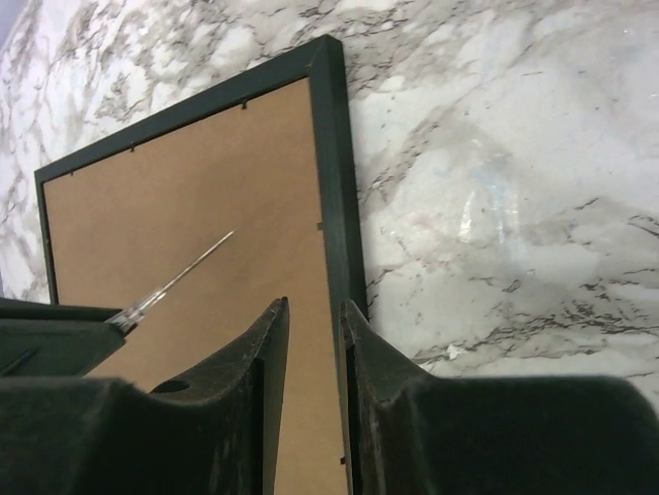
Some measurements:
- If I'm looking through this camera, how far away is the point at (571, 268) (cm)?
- approx. 16.2 cm
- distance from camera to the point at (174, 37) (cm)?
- approx. 30.6 cm
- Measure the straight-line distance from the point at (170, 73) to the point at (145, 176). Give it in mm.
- approx. 84 mm
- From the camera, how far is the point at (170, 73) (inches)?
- approx. 12.3 in
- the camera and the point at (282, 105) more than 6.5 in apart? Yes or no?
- yes
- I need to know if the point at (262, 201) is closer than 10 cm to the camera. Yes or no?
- no
